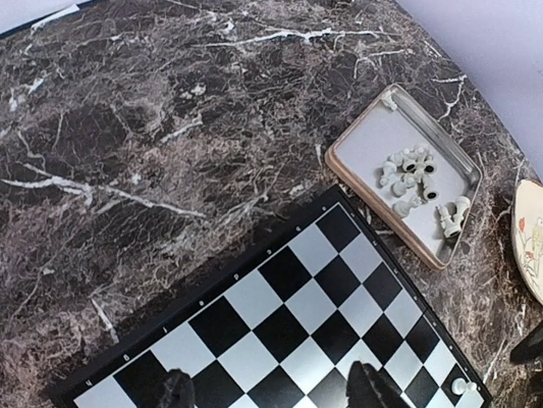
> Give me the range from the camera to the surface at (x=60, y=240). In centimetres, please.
About 22.5 centimetres.
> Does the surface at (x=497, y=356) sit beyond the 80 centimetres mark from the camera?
No.
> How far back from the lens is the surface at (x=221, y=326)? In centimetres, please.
Depth: 22.6 centimetres.
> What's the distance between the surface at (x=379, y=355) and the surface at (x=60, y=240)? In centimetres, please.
It's about 26.2 centimetres.
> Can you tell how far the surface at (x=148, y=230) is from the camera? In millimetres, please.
It's roughly 251 millimetres from the lens.
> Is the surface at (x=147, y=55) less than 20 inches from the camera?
Yes.
